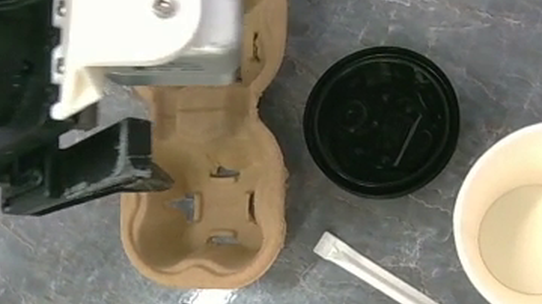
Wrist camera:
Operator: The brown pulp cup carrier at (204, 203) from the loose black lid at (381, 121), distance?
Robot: 5.1 inches
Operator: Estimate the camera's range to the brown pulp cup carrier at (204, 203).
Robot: 15.6 inches
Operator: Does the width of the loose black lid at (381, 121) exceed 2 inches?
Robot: yes
